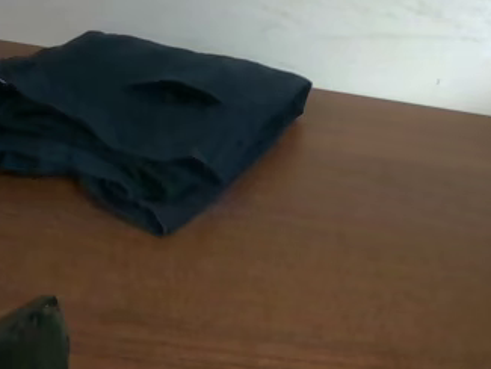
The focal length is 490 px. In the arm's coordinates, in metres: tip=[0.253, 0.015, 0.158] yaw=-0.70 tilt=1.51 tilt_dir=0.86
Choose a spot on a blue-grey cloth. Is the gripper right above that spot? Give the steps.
Blue-grey cloth: pixel (130, 114)
Where the gripper would land: below the picture
Offset right in the picture ≈ -0.137 m
Offset up in the picture ≈ 0.320 m
Picture right, in the arm's axes = (cos(yaw), sin(yaw)) = (cos(-0.70), sin(-0.70)) = (0.765, -0.644)
Picture up, in the arm's axes = (-sin(yaw), cos(yaw)) = (0.644, 0.765)
Move = offset right × picture right + offset up × picture up = -0.137 × (0.765, -0.644) + 0.320 × (0.644, 0.765) = (0.101, 0.333) m
Target = tip + move = (0.253, 0.015) + (0.101, 0.333) = (0.354, 0.348) m
Length of the move = √(0.101² + 0.333²) = 0.348 m
Lined up (within 0.02 m)? 0.348 ≥ 0.02, so no
